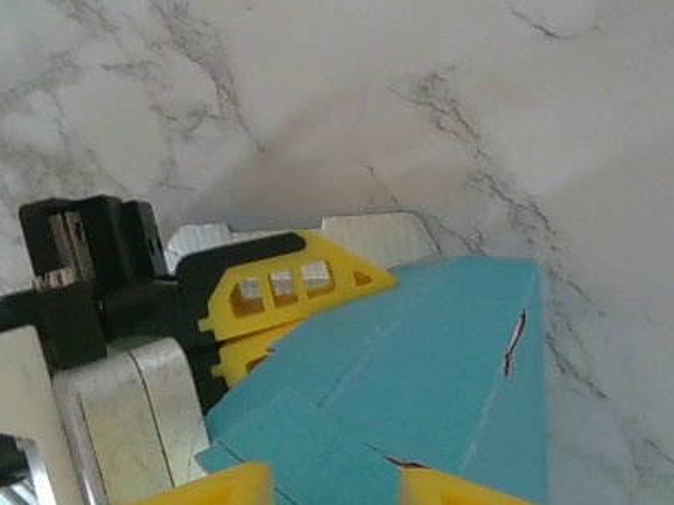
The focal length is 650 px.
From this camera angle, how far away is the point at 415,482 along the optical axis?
0.084m

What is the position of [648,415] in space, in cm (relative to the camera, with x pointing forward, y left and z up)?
(21.9, -10.5, -5.5)

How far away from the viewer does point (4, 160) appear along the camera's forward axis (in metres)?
0.296

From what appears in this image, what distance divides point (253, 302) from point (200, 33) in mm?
111

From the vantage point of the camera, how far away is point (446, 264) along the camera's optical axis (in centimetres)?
22.0

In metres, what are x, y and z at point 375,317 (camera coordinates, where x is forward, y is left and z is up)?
(0.179, -0.011, -0.018)

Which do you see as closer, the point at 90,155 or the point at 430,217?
the point at 430,217

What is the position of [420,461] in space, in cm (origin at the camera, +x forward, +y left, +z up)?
(11.3, -1.5, -3.6)

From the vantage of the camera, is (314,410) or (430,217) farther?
(430,217)

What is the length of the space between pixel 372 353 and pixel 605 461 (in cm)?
12.4

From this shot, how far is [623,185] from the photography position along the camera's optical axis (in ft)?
0.663

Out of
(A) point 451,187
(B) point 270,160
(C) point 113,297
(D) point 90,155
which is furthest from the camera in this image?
(D) point 90,155

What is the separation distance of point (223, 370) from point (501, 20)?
0.445 ft

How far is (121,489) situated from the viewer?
118mm

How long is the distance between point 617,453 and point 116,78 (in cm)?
23.6

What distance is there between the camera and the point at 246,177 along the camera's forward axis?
0.823ft

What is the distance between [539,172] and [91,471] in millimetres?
158

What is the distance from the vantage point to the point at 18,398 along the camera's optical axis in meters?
0.115

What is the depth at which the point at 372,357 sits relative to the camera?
0.500 feet

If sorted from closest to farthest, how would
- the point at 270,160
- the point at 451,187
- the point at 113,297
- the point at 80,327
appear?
the point at 80,327
the point at 113,297
the point at 451,187
the point at 270,160

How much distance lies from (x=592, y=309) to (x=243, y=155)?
137 mm

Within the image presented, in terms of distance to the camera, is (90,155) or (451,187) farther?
(90,155)

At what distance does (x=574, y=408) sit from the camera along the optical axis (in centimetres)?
22.8
